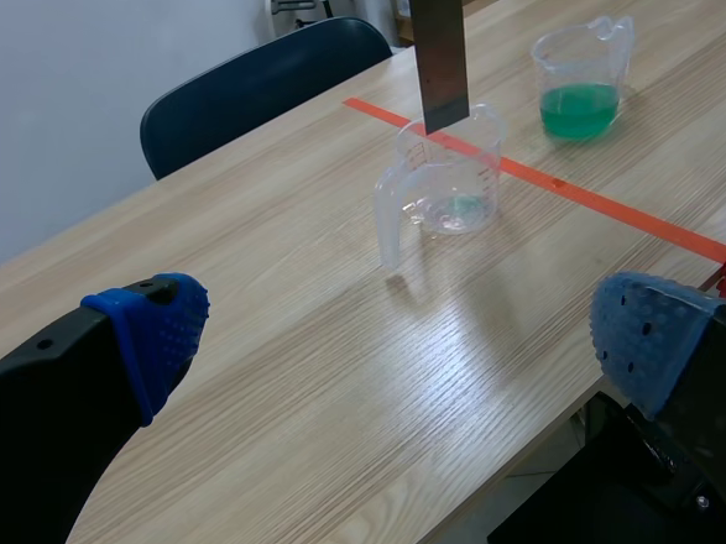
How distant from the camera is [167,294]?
0.317ft

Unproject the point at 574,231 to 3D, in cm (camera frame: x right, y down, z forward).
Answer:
(17.9, -3.4, 41.2)

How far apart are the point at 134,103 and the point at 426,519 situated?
116.8 centimetres

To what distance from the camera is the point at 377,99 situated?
2.273 feet

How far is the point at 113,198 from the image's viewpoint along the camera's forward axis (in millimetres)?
1006

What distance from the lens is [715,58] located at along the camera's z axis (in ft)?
1.804

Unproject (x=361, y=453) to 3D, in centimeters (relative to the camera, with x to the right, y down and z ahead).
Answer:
(-0.1, 11.9, 31.7)

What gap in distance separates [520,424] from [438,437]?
0.170 feet

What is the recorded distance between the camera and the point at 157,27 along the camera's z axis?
1292 millimetres

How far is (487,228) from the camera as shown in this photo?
443mm

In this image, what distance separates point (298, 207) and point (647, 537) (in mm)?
495

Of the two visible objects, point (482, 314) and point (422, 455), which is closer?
point (422, 455)

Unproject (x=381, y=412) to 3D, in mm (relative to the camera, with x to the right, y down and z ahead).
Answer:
(13, 97, 335)

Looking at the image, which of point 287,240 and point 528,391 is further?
point 287,240

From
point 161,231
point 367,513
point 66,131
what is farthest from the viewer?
point 66,131

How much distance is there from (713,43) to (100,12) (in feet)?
3.868

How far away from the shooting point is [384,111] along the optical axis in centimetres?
66.3

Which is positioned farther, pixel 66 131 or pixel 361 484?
pixel 66 131

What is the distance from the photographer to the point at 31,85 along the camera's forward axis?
2.864 ft

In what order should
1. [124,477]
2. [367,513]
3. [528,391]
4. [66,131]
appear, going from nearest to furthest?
1. [367,513]
2. [528,391]
3. [124,477]
4. [66,131]

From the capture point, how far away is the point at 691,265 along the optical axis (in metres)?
0.358

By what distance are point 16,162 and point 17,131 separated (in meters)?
0.060

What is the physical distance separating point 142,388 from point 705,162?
19.80 inches
